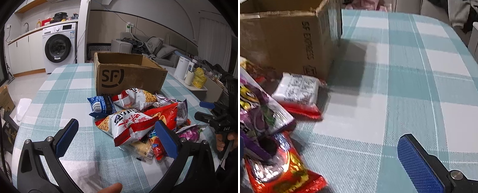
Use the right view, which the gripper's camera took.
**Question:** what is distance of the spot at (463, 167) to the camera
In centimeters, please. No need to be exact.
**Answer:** Maybe 17 cm.

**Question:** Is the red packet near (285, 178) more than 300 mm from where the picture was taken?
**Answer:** no

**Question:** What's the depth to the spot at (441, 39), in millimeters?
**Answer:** About 380 mm from the camera.

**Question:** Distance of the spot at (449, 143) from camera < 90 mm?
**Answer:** no

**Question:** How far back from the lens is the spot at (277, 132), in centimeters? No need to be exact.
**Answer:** About 16 cm.

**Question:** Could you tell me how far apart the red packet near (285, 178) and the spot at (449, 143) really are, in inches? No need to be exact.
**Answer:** About 7 in.

